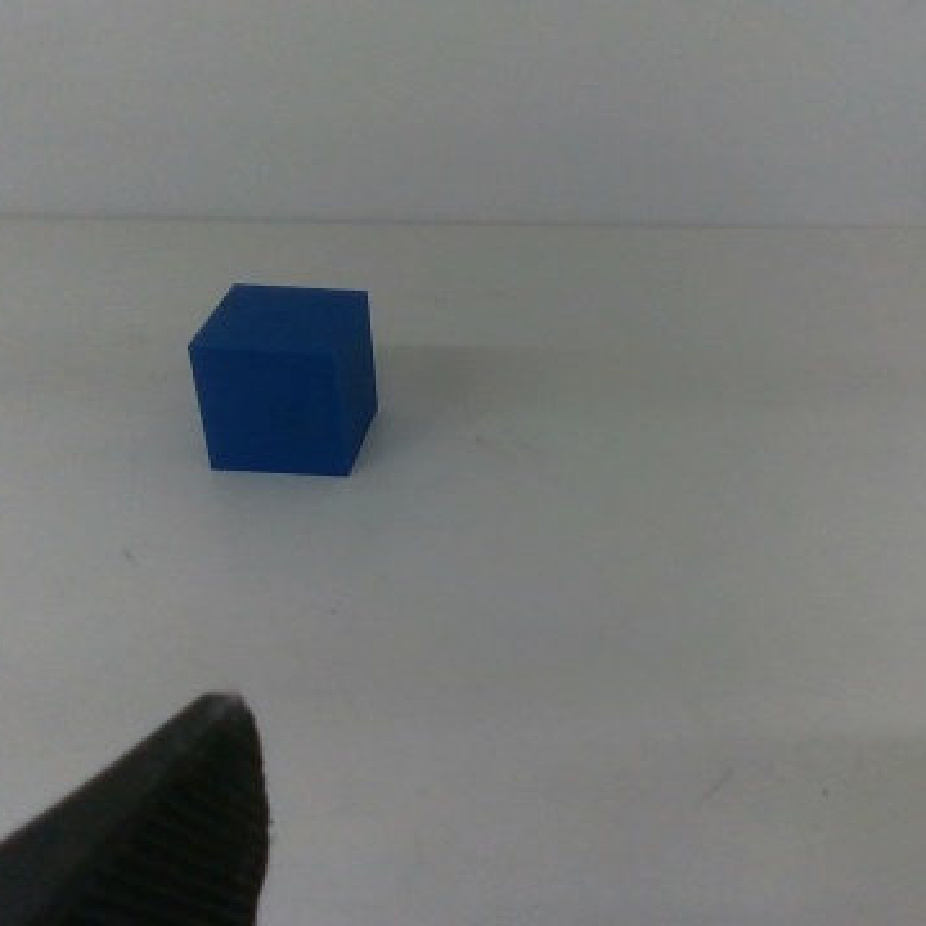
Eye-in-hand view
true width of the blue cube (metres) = 0.069
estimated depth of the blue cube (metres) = 0.399
